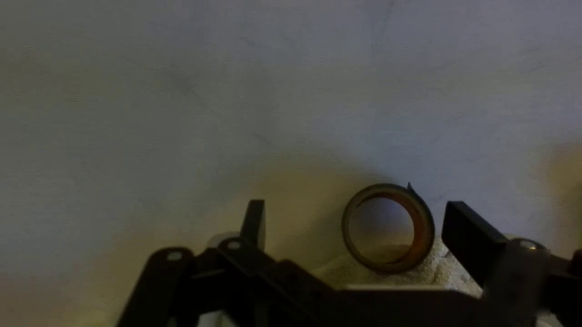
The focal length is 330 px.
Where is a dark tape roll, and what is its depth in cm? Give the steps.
Pixel: (401, 194)
Endpoints: (342, 228), (434, 228)
Apparent size = 434 - 342 = 92 px
True size ≈ 5.3 cm
Depth = focal length · true size / apparent size = 330 · 5.3 / 92 = 19.0 cm
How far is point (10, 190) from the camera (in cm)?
20.8
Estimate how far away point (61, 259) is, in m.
0.22
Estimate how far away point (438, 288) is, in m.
0.10
